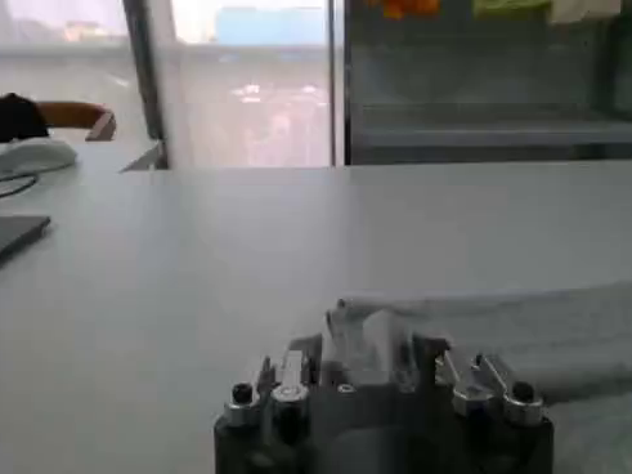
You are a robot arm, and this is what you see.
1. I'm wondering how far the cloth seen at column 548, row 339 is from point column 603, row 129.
116.4 centimetres
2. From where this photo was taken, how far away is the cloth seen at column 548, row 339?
24.5 centimetres
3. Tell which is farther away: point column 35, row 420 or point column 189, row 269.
point column 189, row 269
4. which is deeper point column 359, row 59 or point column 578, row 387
point column 359, row 59
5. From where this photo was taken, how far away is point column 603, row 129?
113.2 centimetres
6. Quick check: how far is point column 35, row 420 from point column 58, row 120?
164.4 centimetres
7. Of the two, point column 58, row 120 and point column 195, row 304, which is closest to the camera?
point column 195, row 304
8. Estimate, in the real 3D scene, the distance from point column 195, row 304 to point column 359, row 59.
128.1 centimetres
